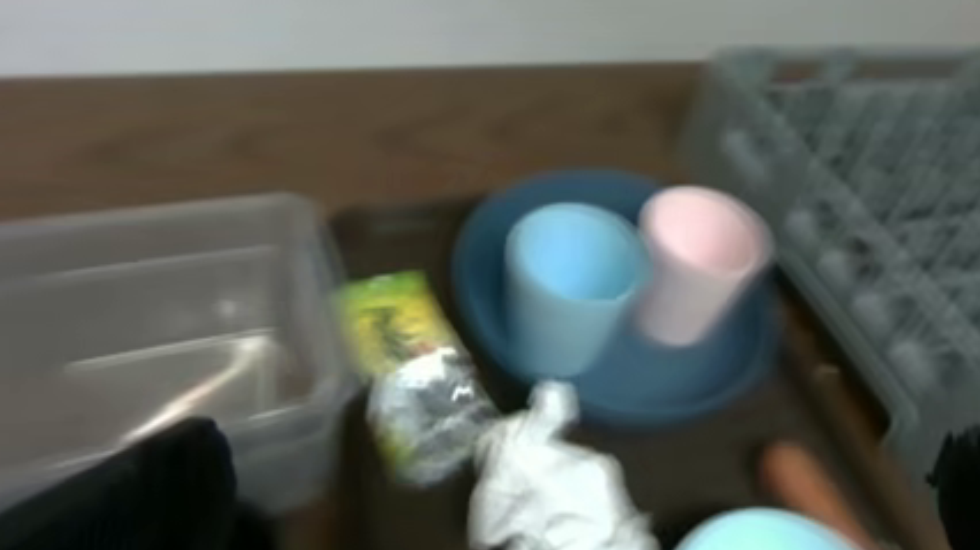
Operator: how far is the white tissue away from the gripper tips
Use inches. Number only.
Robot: 11.3
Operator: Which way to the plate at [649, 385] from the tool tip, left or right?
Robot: right
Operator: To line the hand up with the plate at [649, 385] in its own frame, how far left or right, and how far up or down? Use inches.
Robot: right 1.6, down 9.2
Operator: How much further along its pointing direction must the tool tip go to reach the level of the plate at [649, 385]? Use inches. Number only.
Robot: 11.5
